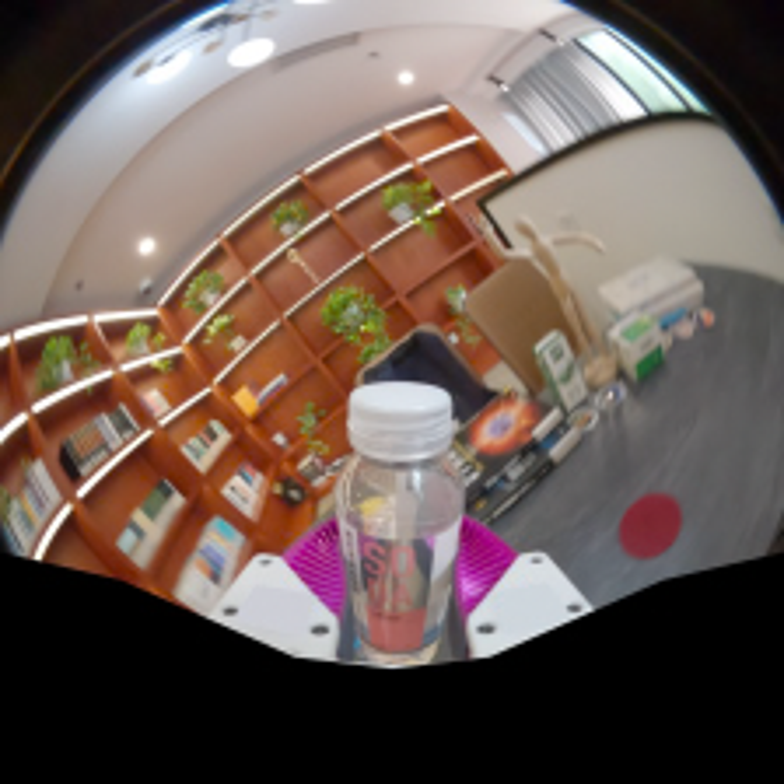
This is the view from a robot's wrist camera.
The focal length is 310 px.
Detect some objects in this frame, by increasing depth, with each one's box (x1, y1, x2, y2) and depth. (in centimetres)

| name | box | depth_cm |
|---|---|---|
| green and white box | [609, 312, 665, 382] | 36.2 |
| black pen | [486, 427, 581, 522] | 40.3 |
| green and white box | [536, 329, 588, 413] | 44.2 |
| book | [448, 392, 550, 504] | 49.4 |
| brown chair | [354, 326, 497, 424] | 103.2 |
| brown chair | [466, 259, 578, 396] | 103.5 |
| book | [175, 518, 245, 616] | 114.7 |
| book | [140, 388, 172, 416] | 158.1 |
| green potted plant | [126, 322, 164, 357] | 159.3 |
| green potted plant | [182, 270, 224, 315] | 197.4 |
| green potted plant | [273, 200, 308, 238] | 198.8 |
| green potted plant | [382, 182, 441, 234] | 202.5 |
| green potted plant | [203, 315, 245, 354] | 213.3 |
| green potted plant | [322, 287, 392, 364] | 218.0 |
| wooden bookshelf | [0, 105, 511, 602] | 222.4 |
| green potted plant | [444, 284, 483, 346] | 236.4 |
| green potted plant | [298, 402, 329, 486] | 265.8 |

